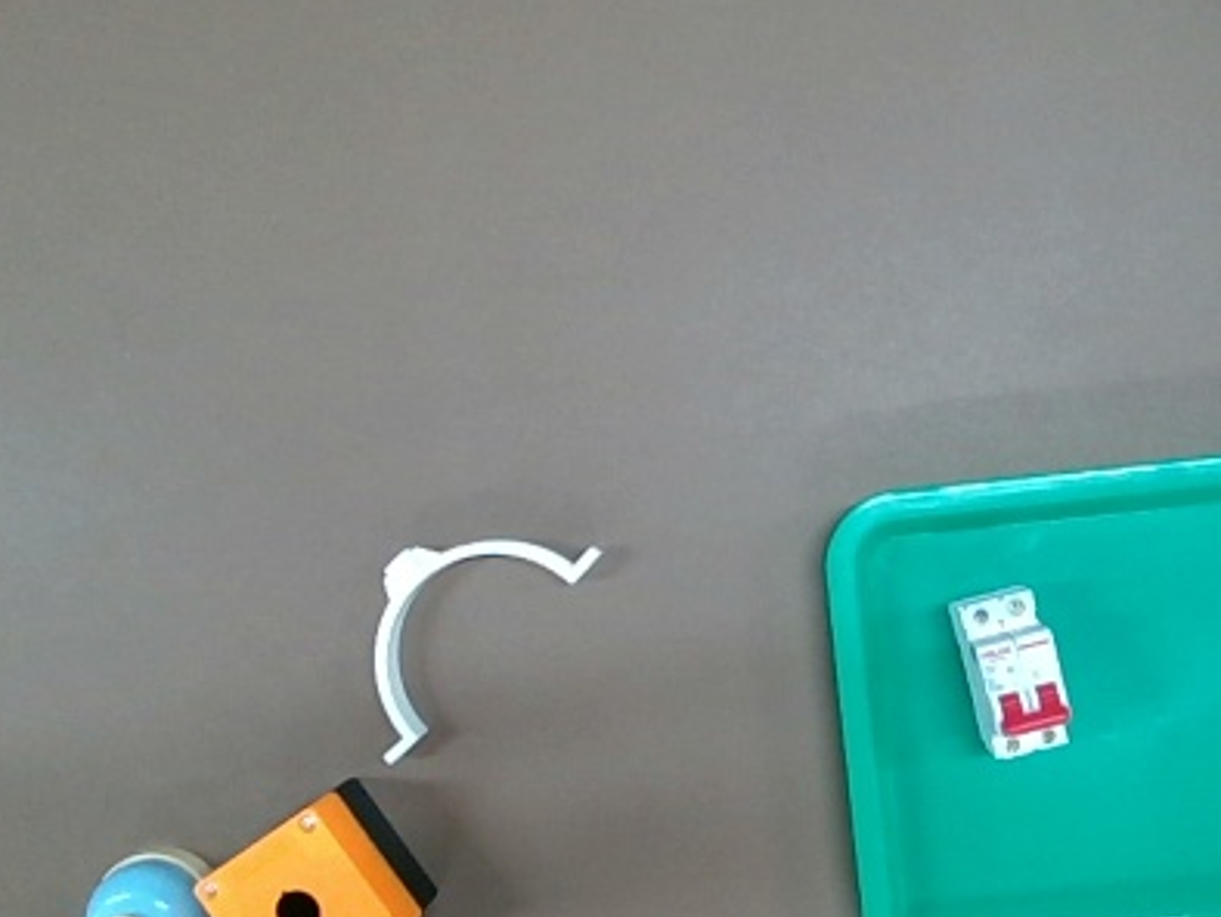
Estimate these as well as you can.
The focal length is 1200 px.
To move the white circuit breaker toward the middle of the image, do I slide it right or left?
left

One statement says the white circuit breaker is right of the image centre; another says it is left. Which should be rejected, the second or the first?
the second

